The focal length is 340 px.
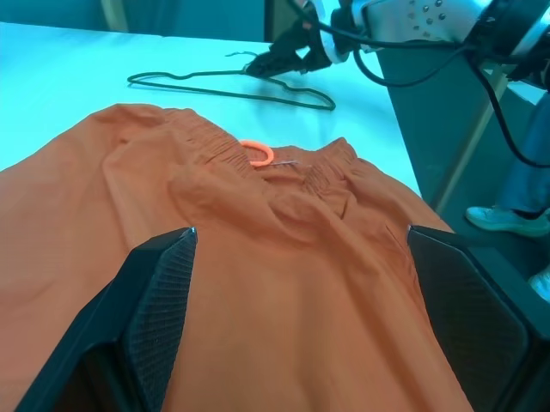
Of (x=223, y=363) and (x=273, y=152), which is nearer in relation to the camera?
(x=223, y=363)

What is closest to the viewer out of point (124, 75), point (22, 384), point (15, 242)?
point (22, 384)

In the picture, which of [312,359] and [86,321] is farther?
[312,359]

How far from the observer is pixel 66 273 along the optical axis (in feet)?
0.724

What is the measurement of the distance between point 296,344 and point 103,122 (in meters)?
0.261

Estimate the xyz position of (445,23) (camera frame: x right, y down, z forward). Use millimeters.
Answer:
(160, -176, 319)

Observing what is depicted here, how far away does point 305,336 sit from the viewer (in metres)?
0.195

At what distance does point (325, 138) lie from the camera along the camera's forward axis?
384 millimetres

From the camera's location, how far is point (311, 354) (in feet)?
0.616

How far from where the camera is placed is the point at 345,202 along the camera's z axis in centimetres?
27.0

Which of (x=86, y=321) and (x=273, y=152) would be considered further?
(x=273, y=152)

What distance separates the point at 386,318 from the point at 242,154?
173 mm

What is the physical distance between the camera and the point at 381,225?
9.68 inches

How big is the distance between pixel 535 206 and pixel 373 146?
1.153 meters

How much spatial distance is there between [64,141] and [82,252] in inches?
5.02

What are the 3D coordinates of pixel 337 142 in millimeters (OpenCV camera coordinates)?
(58, -64, 327)

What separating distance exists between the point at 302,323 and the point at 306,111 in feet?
0.977

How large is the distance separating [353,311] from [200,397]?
3.90 inches

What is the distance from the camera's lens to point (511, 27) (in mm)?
295

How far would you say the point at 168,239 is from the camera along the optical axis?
89mm

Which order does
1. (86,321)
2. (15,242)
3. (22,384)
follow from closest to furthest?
(86,321), (22,384), (15,242)

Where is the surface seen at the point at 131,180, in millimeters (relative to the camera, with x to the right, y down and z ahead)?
(-118, -22, 273)

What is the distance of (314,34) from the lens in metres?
0.382
